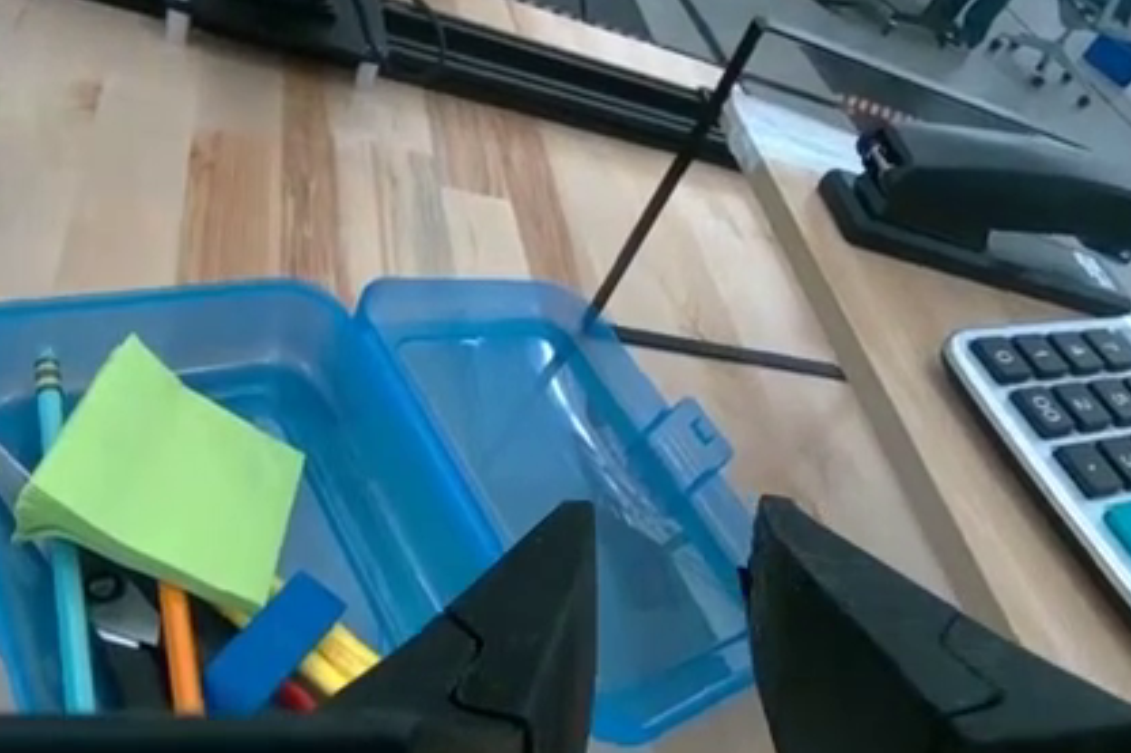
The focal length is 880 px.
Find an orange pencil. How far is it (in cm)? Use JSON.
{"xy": [183, 656], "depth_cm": 26.0}
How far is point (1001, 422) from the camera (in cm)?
26.2
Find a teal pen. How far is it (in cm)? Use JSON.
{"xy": [63, 572], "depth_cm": 25.8}
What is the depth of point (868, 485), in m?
0.487
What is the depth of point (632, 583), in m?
0.373
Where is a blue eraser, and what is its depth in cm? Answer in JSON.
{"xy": [273, 642], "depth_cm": 27.0}
